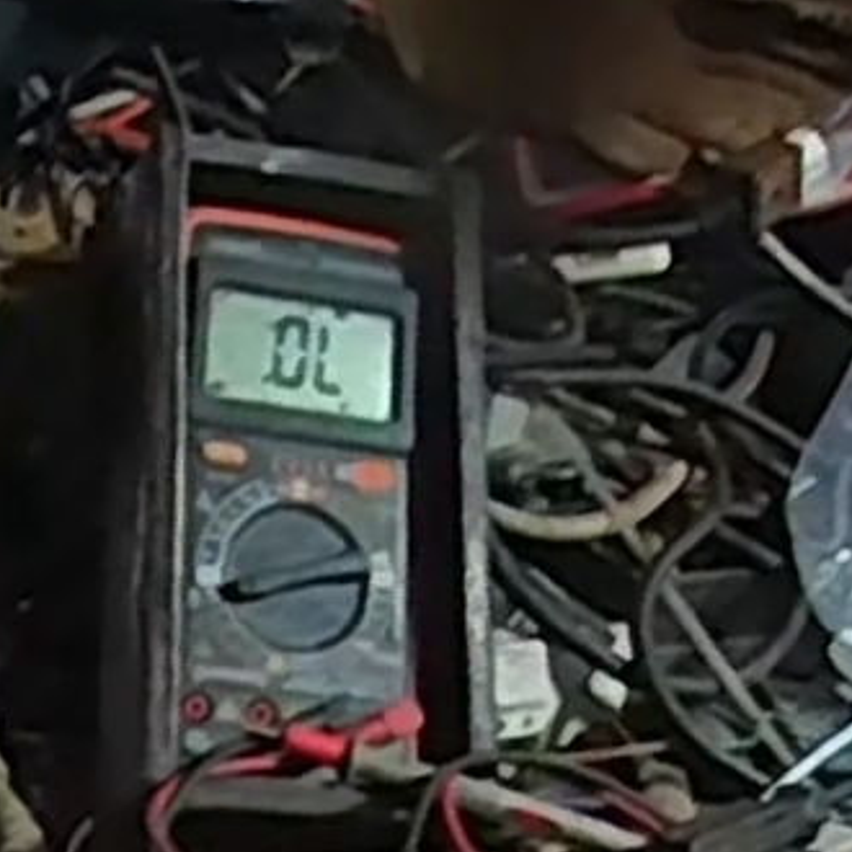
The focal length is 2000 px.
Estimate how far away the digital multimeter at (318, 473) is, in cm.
58.1
